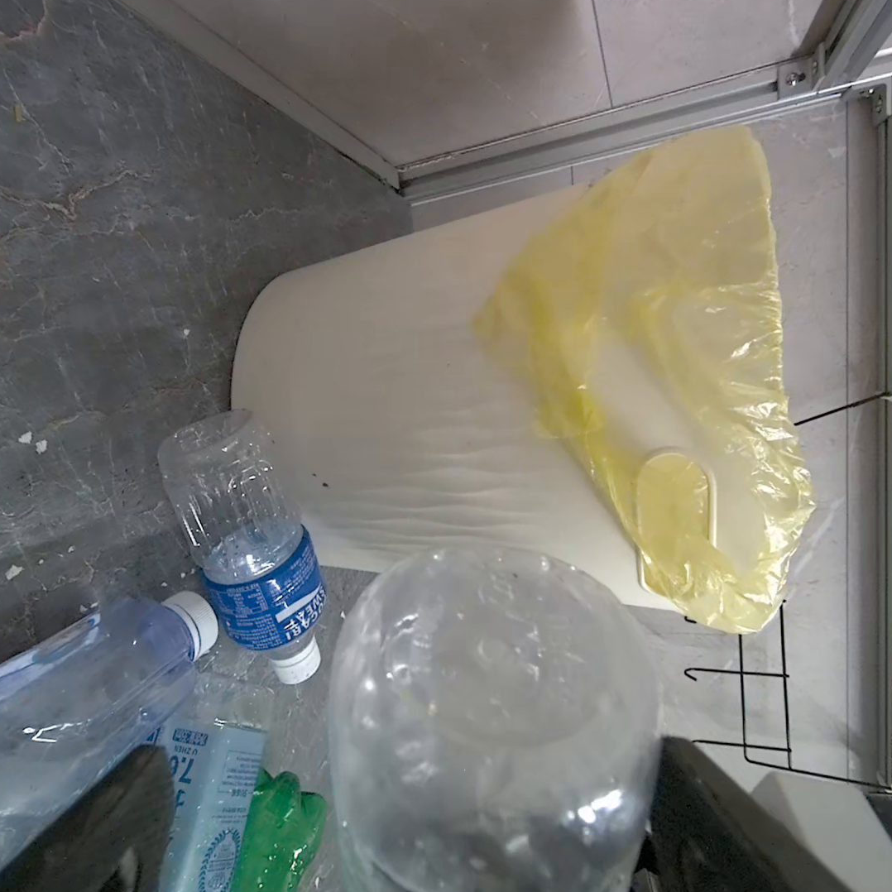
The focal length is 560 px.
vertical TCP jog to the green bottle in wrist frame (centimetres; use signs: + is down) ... 23
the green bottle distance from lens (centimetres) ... 33
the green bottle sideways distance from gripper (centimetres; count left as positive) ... 7
